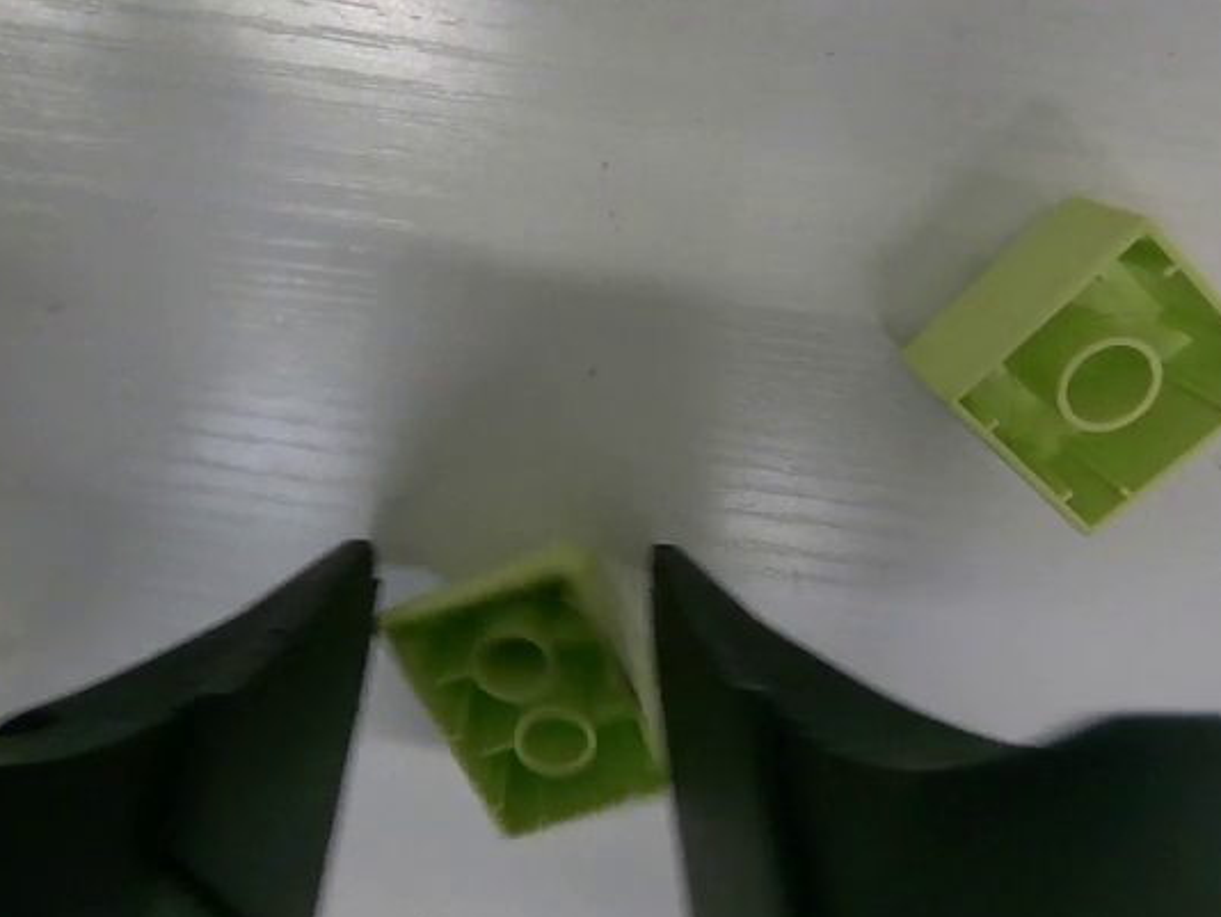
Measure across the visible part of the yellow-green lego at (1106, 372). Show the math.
Physical span ≈ 3.5 cm
Endpoints: (1000, 261), (1186, 456)
Apparent span = √((1186 − 1000)² + (456 − 261)²) = 269 px
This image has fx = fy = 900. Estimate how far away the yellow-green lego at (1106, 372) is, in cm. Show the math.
Depth = focal length × physical span ÷ apparent span = 900 × 3.5 ÷ 269 = 11.7 cm
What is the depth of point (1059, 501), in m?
0.120
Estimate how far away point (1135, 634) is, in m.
0.155
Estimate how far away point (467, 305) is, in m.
0.135
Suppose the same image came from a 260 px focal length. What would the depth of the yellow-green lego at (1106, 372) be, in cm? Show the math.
Depth = focal length × physical span ÷ apparent span = 260 × 3.5 ÷ 269 = 3.4 cm
